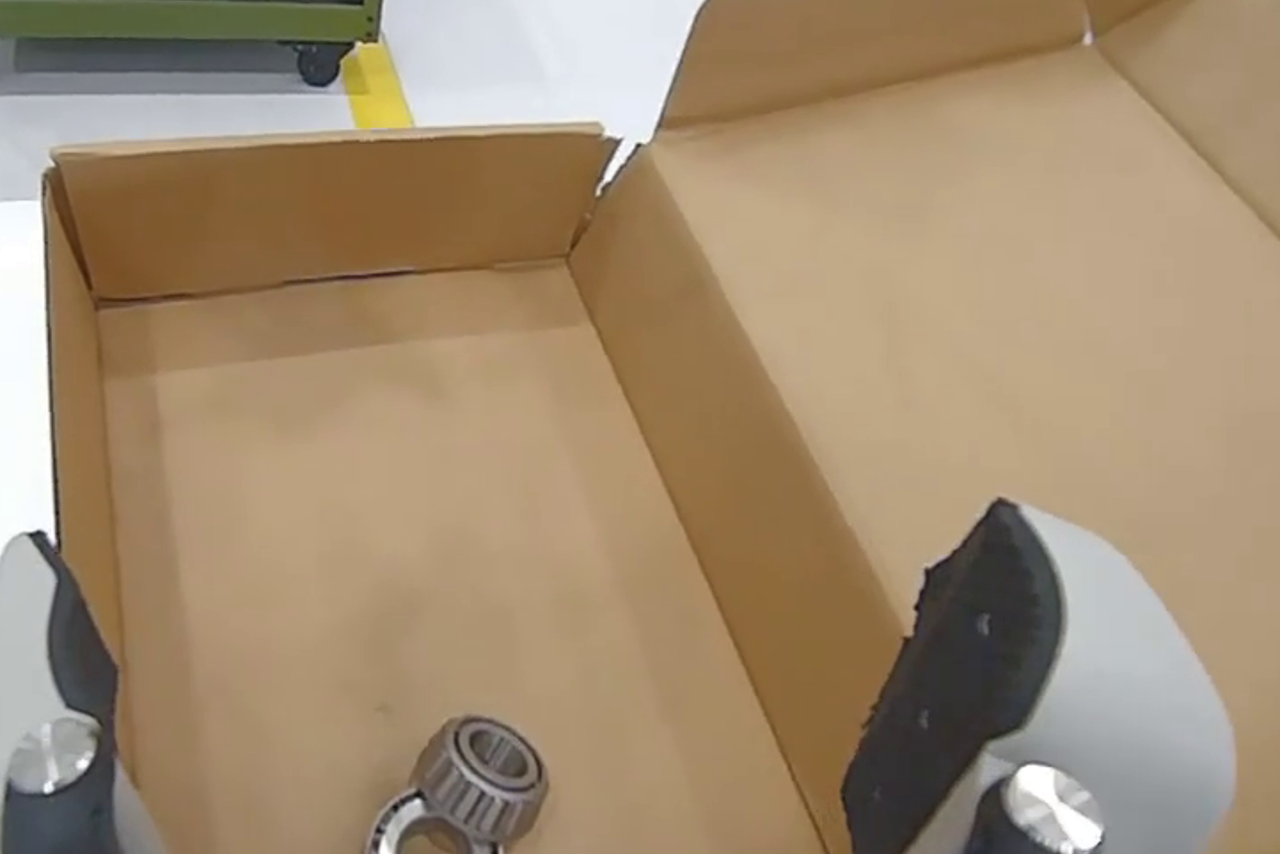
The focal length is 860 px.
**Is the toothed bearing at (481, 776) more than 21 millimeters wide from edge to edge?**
yes

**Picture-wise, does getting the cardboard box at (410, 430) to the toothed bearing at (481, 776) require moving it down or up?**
down

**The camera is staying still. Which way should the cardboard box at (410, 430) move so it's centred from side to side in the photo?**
right

